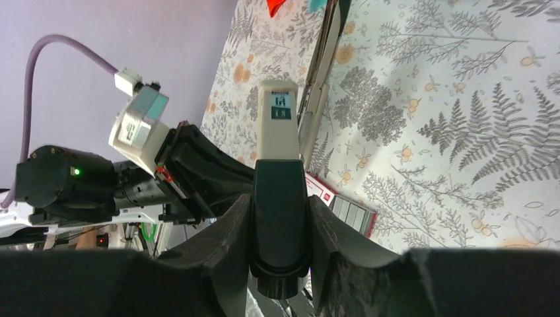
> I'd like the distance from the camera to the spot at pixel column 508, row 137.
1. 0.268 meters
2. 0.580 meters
1
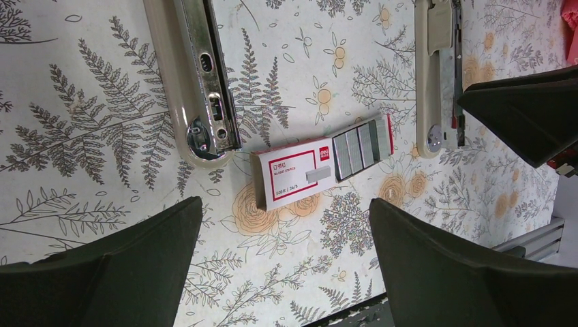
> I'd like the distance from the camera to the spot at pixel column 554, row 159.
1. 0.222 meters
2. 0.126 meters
1
